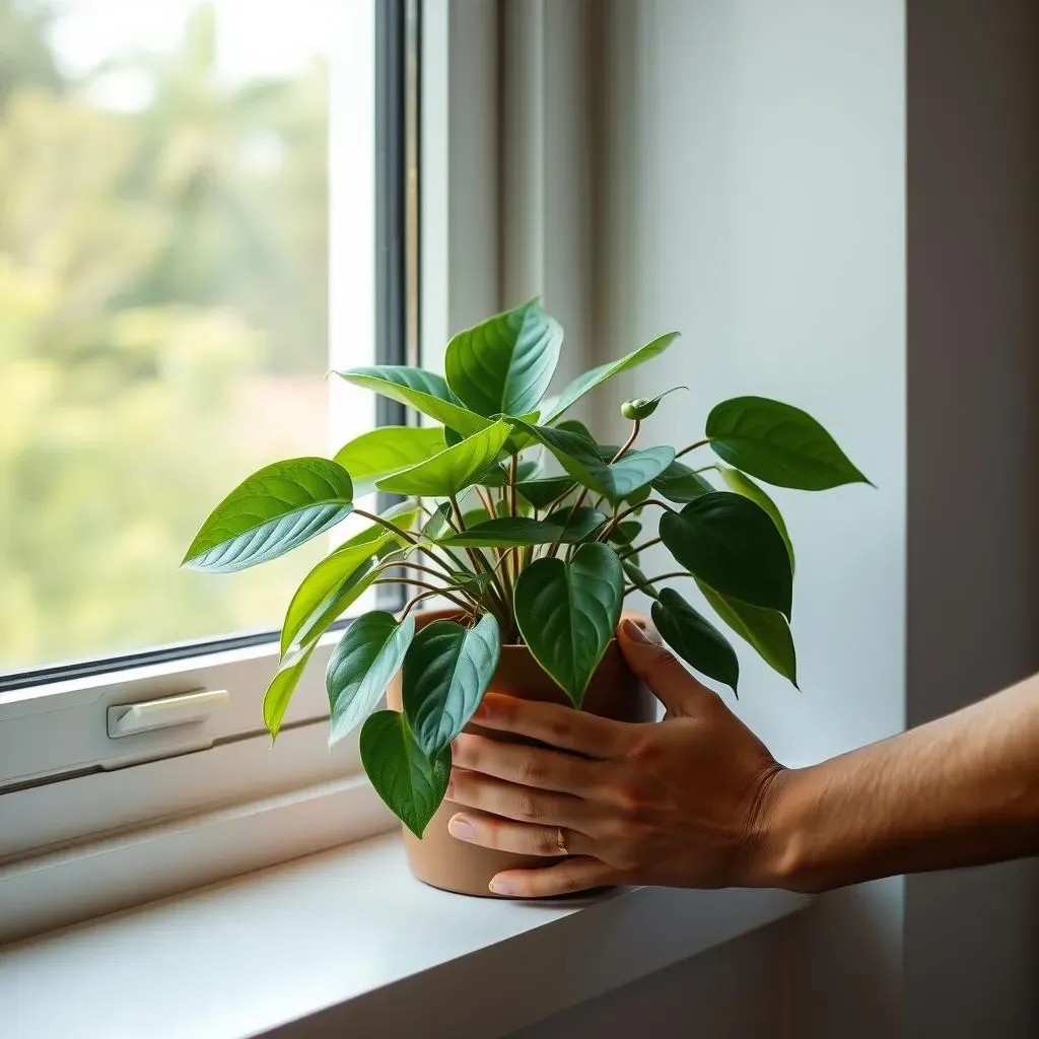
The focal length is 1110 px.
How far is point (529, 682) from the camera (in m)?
0.789
